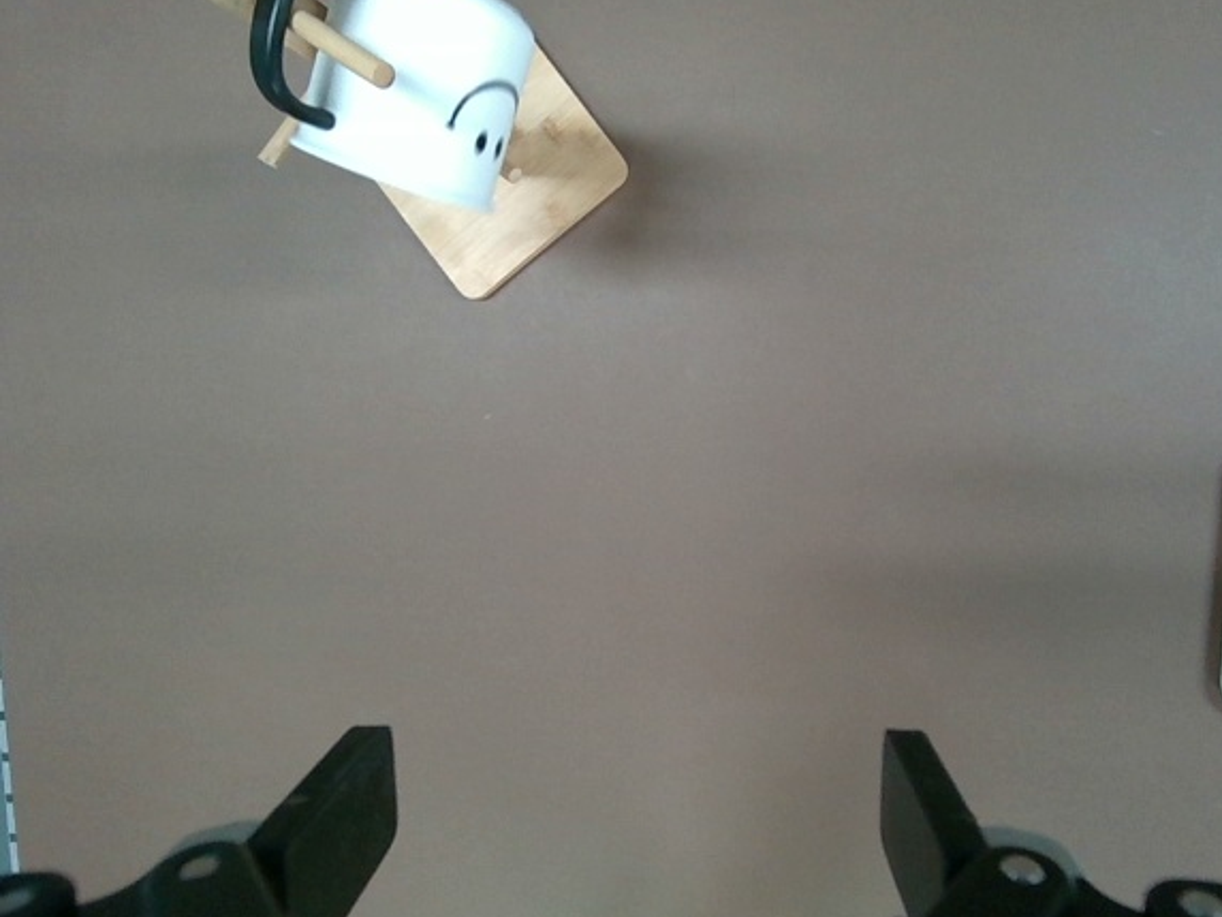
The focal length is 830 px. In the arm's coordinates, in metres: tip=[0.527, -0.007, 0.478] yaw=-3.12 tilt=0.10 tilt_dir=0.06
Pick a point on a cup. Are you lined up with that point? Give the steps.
Cup: pixel (430, 133)
Spot straight below the gripper: (743, 484)
Offset right in the picture ≈ -0.117 m
Offset up in the picture ≈ 0.186 m
Picture right, in the arm's axes = (cos(yaw), sin(yaw)) = (cos(-3.12), sin(-3.12)) = (-1.000, -0.022)
Picture up, in the arm's axes = (-sin(yaw), cos(yaw)) = (0.022, -1.000)
Move = offset right · picture right + offset up · picture up = -0.117 · (-1.000, -0.022) + 0.186 · (0.022, -1.000) = (0.121, -0.183) m
New position = tip + move = (0.527, -0.007) + (0.121, -0.183) = (0.648, -0.190) m
Length of the move = √(0.121² + (-0.183)²) = 0.219 m
Lined up (within 0.02 m)? 0.219 ≥ 0.02, so no
